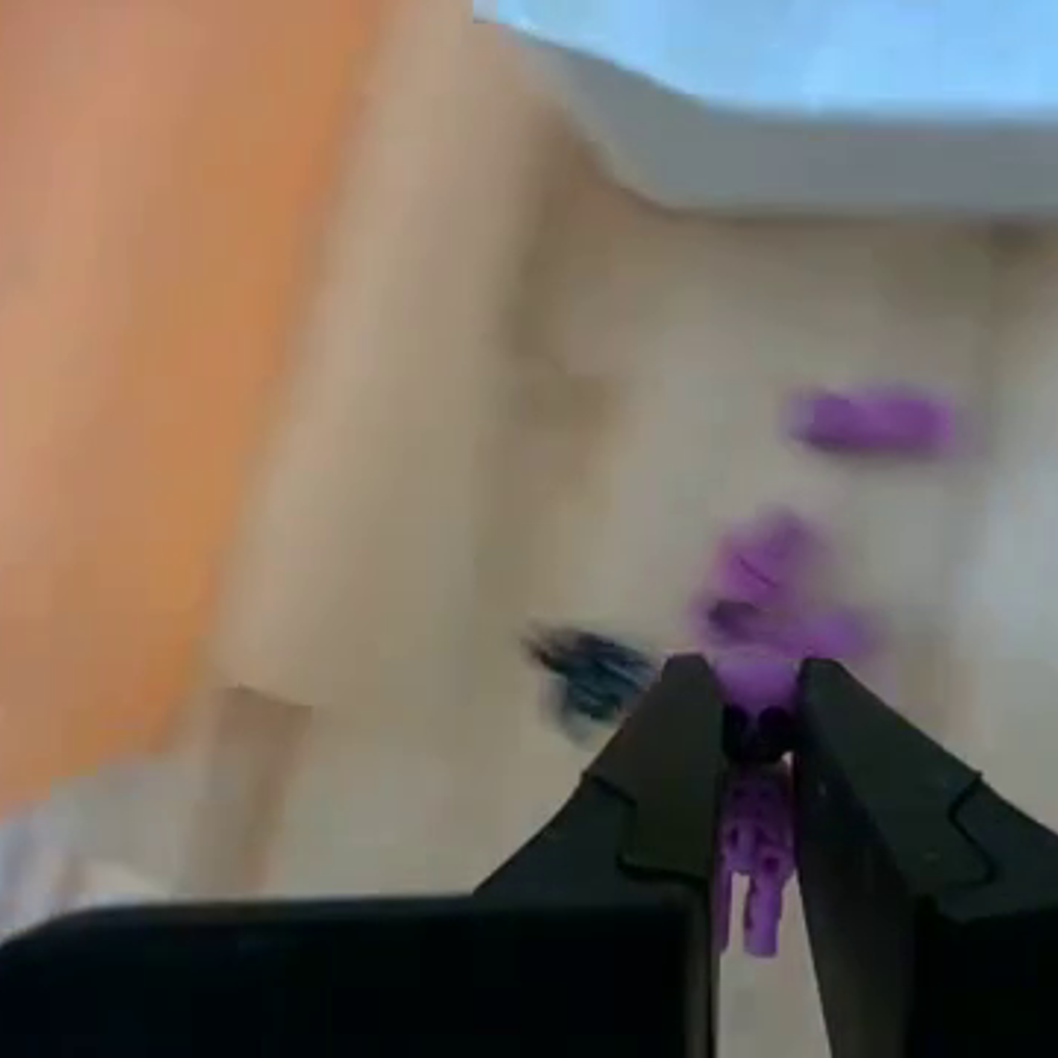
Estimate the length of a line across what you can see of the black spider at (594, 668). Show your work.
Actual span ≈ 2.1 cm
Opposite edges: (552, 690), (634, 649)
Apparent span = √((634 - 552)² + (690 - 649)²) = 92 px
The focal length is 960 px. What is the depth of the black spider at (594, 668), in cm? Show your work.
Distance = focal length · actual span / apparent span = 960 · 2.1 / 92 = 21.9 cm
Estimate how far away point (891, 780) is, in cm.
7.5
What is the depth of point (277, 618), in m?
0.24
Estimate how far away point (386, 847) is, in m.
0.23
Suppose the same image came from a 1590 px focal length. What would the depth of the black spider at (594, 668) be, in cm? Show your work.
Distance = focal length · actual span / apparent span = 1590 · 2.1 / 92 = 36.3 cm
